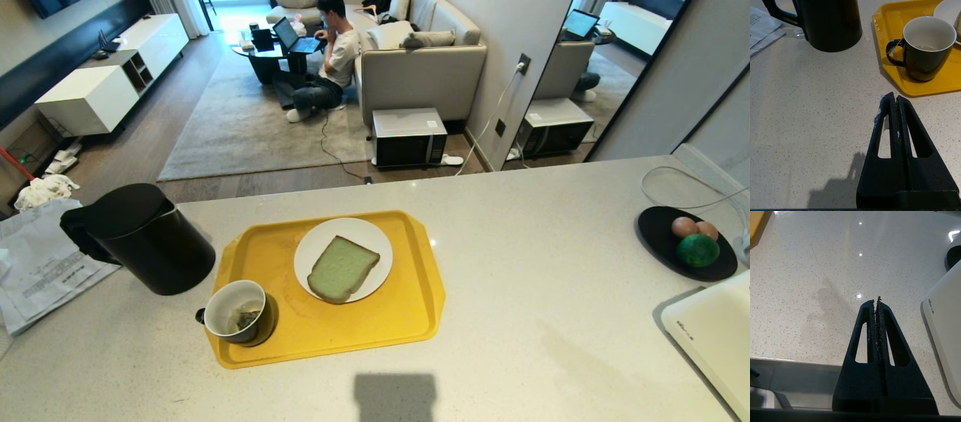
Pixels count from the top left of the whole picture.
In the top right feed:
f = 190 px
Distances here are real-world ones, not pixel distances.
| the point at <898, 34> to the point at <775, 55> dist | 0.294 metres. |
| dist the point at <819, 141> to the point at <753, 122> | 0.134 metres. |
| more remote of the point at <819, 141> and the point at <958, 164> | The point at <819, 141>. |
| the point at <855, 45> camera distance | 0.456 metres. |
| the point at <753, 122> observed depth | 0.376 metres. |
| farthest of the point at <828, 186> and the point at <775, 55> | The point at <775, 55>. |
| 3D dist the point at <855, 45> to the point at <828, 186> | 0.314 metres. |
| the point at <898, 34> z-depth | 0.460 metres. |
